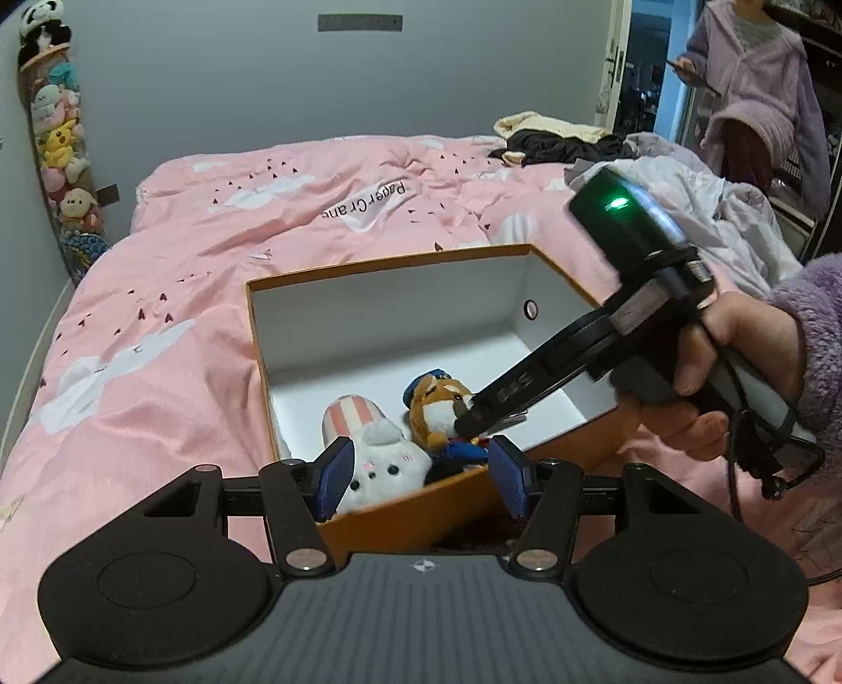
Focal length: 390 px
Prompt: Which horizontal direction in the frame leads the pink quilt cover at (150,388) to the box at (363,329)?
Response: right

Prompt: Is the striped hat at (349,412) slimmer than 0.74 in?
Response: nope

Prompt: Could you check if the striped hat is to the left or right of the pink quilt cover at (150,388) in this image?
Response: right

Prompt: When the box at (363,329) is moved over to the pink quilt cover at (150,388), does it end up farther from the camera or closer to it?
Response: closer

